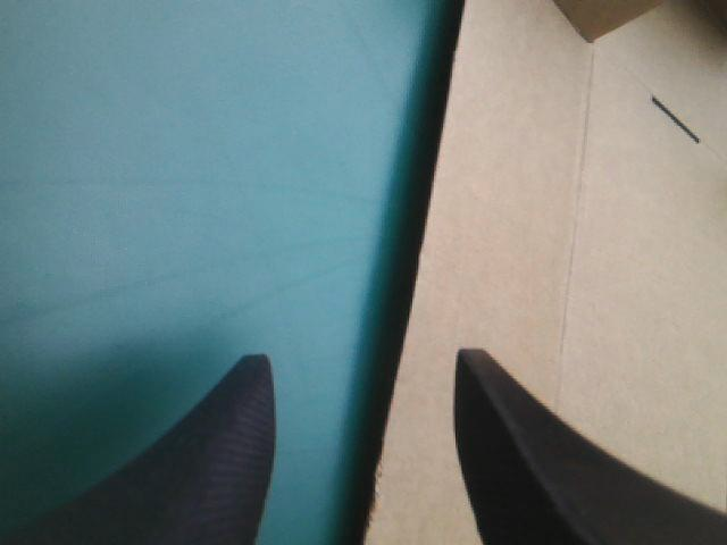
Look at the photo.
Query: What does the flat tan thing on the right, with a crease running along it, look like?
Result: A piece of cardboard
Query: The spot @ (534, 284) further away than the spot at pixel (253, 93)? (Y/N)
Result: Y
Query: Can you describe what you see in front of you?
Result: A plain teal surface fills the left side of the view, and a tan, cardboard-like item with a crease lies on the right. A dark shadow runs along the edge between them. Your two dark gripper fingers are visible at the bottom.
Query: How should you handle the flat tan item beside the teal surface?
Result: Grip it gently by its edge so that you don't bend or crush it.
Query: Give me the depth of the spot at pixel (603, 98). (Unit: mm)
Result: 294mm from the camera.
